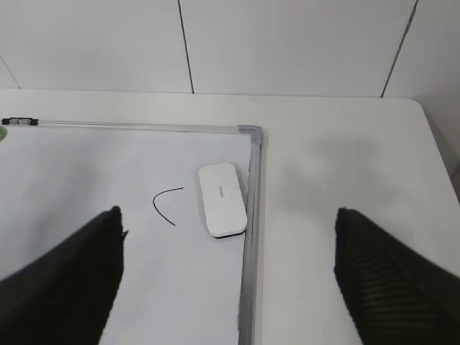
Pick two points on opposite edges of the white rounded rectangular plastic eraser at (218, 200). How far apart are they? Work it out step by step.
Real size ≈ 6.2 cm
Edge pixels: (203, 203), (242, 196)
Apparent size = √((242 − 203)² + (203 − 196)²) = 40 px
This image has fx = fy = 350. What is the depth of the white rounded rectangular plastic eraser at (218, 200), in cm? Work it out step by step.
Depth = focal length × real size ÷ apparent size = 350 × 6.2 ÷ 40 = 54.2 cm
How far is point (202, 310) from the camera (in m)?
0.478
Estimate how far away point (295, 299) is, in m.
0.491
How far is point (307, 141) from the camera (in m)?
0.685
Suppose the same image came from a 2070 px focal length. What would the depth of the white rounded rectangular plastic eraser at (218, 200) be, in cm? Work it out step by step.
Depth = focal length × real size ÷ apparent size = 2070 × 6.2 ÷ 40 = 320.9 cm
